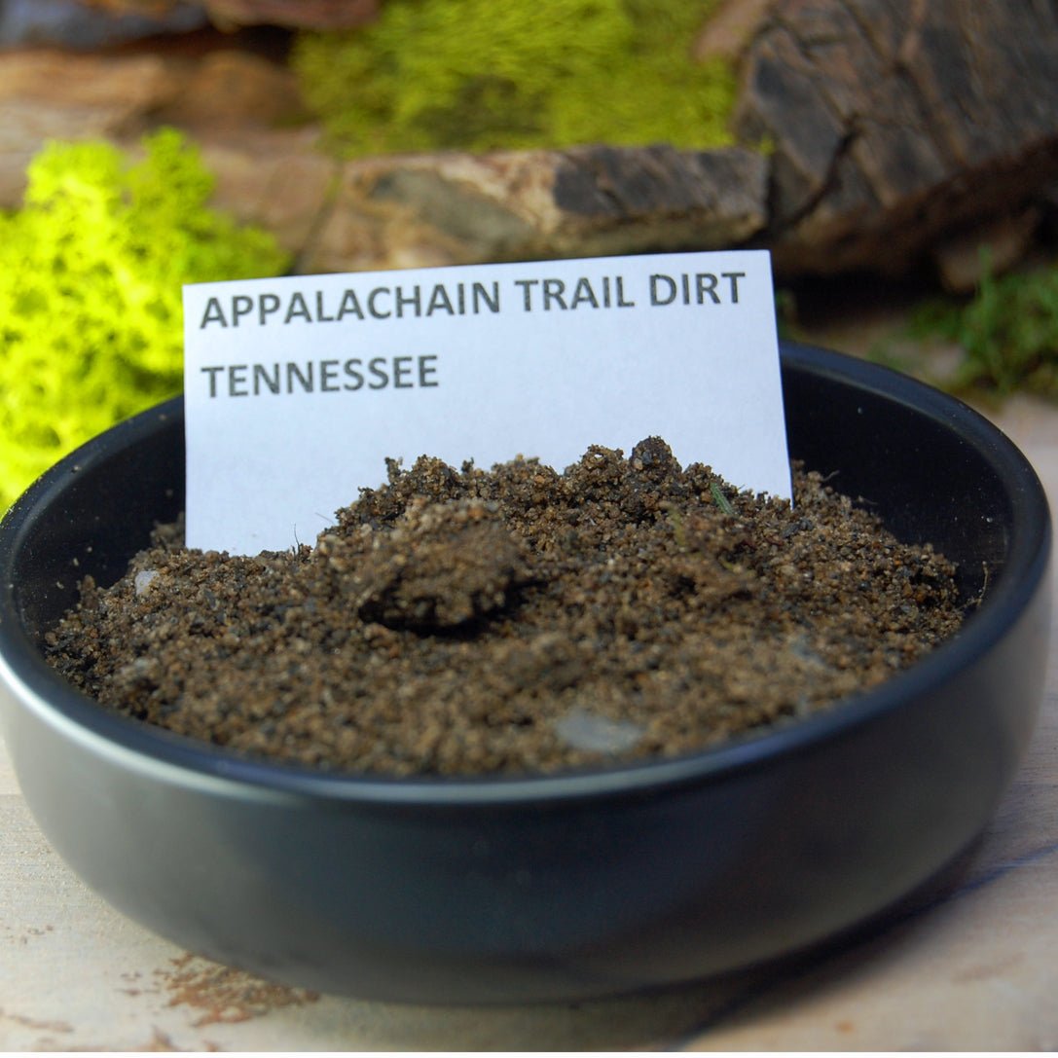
[request] How much does the white paper card at 467,378 measure along its longest side? Use cm.
[reply] 7.0 centimetres
[request] Length of the brown rock at 538,204 (longest side)? Use cm.
[reply] 7.0 centimetres
